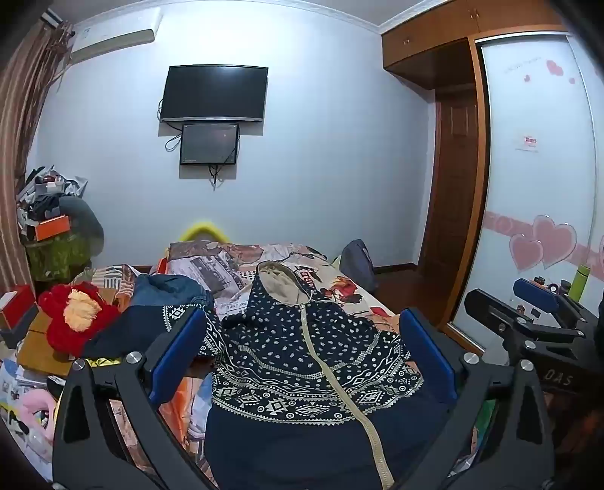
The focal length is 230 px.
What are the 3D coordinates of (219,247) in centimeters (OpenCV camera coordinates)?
(-34.3, 2.0, 92.5)

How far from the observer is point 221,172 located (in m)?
1.495

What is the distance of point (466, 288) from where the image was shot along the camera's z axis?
1146 millimetres

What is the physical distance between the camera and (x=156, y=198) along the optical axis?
1.379 m

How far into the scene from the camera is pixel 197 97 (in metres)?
1.203

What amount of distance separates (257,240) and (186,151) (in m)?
0.842

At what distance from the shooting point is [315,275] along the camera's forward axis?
889mm

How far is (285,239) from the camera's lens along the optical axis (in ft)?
5.962

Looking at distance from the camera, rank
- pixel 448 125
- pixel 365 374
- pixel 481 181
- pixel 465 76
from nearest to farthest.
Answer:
pixel 365 374 < pixel 481 181 < pixel 465 76 < pixel 448 125

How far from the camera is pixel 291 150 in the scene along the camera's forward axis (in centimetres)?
161.4

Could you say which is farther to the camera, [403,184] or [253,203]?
[403,184]

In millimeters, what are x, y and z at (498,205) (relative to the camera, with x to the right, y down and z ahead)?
(1075, -204, 919)

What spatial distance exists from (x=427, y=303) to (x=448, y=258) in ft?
1.747

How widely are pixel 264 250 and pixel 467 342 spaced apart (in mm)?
1347

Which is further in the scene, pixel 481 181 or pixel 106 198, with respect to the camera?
pixel 106 198

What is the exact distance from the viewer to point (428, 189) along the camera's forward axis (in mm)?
2126

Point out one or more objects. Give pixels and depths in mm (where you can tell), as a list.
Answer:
- bed (351, 290): 870 mm
- red fuzzy garment (76, 320)

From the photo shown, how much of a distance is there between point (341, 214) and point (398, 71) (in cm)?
151.9
